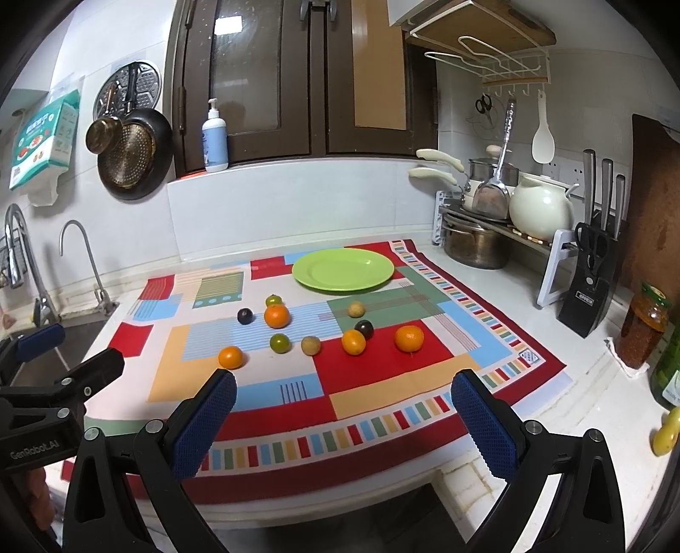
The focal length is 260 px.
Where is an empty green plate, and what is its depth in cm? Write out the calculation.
Position in the image: (342, 269)
Endpoints: (292, 271), (393, 271)
Apparent size = 393 - 292 = 101 px
True size: about 21.7 cm
Distance from the camera = focal length * true size / apparent size = 260 * 21.7 / 101 = 55.9 cm
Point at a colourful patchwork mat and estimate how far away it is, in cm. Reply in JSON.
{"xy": [383, 383], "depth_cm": 30.5}
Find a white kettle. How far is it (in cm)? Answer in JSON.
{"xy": [540, 206], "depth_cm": 38.0}
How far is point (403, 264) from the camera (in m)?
0.622
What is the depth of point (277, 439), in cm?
23.5
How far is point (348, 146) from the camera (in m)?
0.631
